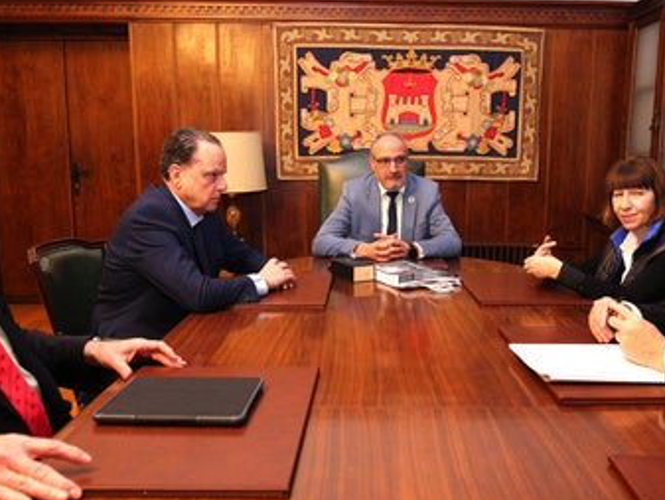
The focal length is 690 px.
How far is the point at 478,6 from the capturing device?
461cm

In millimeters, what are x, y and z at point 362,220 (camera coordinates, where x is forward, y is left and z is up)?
(3389, -149, 144)

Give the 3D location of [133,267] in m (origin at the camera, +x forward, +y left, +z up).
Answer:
(2.27, 0.64, -0.06)

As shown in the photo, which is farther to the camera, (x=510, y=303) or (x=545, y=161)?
(x=545, y=161)

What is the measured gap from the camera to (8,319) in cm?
164

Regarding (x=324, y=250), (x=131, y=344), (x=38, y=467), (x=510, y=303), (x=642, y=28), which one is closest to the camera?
(x=38, y=467)

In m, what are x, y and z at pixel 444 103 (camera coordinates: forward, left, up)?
(4.74, -0.78, 1.00)

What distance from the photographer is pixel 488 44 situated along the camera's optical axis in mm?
4645

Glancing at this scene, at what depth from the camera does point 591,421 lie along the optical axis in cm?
119

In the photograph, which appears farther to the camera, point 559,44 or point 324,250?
point 559,44

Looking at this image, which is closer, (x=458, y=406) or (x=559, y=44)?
(x=458, y=406)

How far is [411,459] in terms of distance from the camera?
3.46ft

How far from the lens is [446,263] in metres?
2.89

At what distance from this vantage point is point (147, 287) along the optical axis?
2300 millimetres

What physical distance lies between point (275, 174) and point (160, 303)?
265cm

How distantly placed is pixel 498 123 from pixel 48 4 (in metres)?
3.11

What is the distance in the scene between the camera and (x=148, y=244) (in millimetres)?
2232

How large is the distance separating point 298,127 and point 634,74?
7.39 ft

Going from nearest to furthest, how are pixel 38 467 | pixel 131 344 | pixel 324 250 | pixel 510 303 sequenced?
pixel 38 467, pixel 131 344, pixel 510 303, pixel 324 250

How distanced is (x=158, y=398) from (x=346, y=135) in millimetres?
3689

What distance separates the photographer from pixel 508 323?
1.88 metres

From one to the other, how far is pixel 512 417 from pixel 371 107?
12.3 feet

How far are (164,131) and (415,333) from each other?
346 cm
